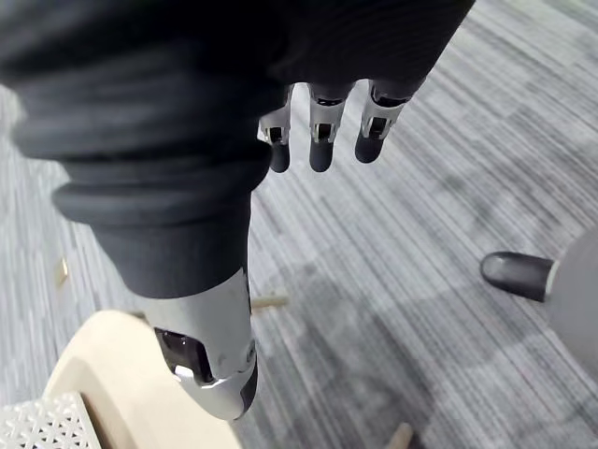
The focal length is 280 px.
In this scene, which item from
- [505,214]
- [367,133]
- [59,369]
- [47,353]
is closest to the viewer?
[367,133]

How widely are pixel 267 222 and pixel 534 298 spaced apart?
1.855 feet

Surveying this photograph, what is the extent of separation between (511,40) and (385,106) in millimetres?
711

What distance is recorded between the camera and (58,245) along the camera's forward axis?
52.65 inches

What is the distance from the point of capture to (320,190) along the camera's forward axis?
692 millimetres

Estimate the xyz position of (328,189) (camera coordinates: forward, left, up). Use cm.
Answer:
(68.1, -8.9, 11.1)

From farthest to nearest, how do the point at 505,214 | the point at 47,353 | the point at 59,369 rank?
1. the point at 47,353
2. the point at 505,214
3. the point at 59,369

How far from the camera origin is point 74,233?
4.206 ft

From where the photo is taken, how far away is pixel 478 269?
51.1 cm

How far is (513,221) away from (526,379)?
10.40 inches

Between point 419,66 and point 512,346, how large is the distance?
57.1 cm

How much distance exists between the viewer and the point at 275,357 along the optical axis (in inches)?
25.92

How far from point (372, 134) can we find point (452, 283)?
48.7cm

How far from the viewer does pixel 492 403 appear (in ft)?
1.522

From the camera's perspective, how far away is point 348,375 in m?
0.574

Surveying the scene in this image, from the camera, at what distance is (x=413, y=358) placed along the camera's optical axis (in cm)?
52.9

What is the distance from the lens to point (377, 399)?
0.542 meters

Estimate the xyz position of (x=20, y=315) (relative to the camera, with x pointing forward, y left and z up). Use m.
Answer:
(1.418, 1.386, -0.412)

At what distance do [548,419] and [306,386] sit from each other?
41.2 cm

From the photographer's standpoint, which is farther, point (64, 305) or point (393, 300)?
point (64, 305)

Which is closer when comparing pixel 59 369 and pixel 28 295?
pixel 59 369

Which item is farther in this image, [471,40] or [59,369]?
[471,40]

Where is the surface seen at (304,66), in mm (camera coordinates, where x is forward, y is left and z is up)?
(55, -2, 33)
